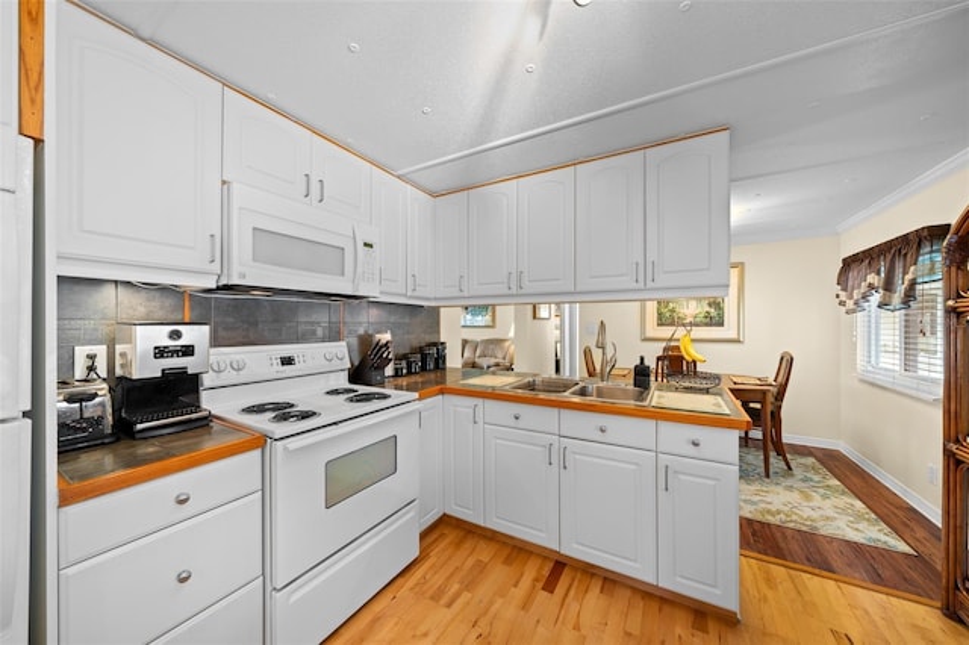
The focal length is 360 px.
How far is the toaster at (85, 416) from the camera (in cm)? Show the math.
Edges: (84, 382), (84, 447)
Real size ≈ 21.4 cm
Size in pixels = 447 − 382 = 65 px
Distance = focal length × real size / size in pixels = 360 × 21.4 / 65 = 118.5 cm
